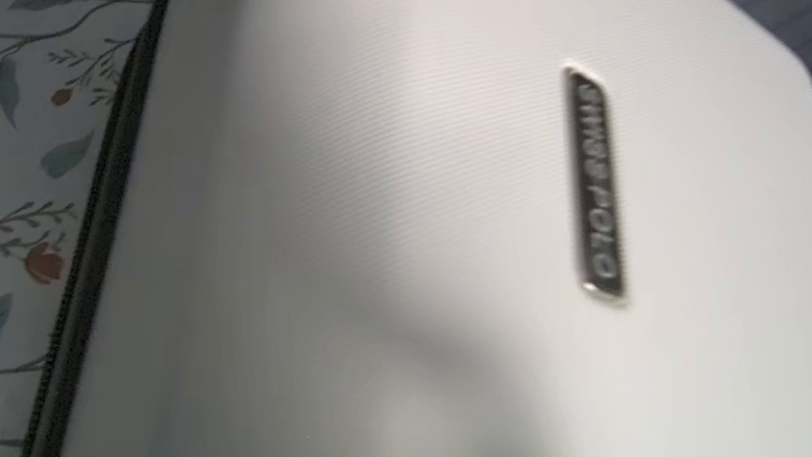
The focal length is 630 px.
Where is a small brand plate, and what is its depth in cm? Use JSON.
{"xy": [595, 183], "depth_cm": 14.8}
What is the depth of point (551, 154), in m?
0.144
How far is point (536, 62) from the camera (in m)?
0.152
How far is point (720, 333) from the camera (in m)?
0.155
